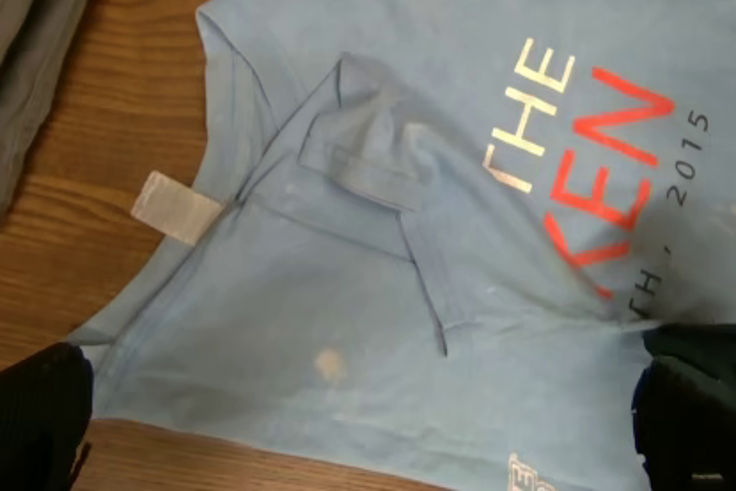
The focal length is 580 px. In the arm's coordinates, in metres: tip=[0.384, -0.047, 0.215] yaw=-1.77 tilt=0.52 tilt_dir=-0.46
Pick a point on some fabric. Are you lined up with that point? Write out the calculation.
Fabric: at (536, 91)
Going straight down, the gripper lands at: (305, 254)
Offset right in the image ≈ 0.131 m
Offset up in the image ≈ 0.094 m
Image right, in the arm's axes = (cos(yaw), sin(yaw)) = (cos(-1.77), sin(-1.77)) = (-0.198, -0.980)
Image up, in the arm's axes = (-sin(yaw), cos(yaw)) = (0.980, -0.198)
Move = offset right × image right + offset up × image up = 0.131 × (-0.198, -0.980) + 0.094 × (0.980, -0.198) = (0.066, -0.147) m
Target = tip + move = (0.384, -0.047) + (0.066, -0.147) = (0.450, -0.194) m
Length of the move = √(0.066² + (-0.147)²) = 0.161 m
Lined up (within 0.02 m)? 0.161 ≥ 0.02, so no
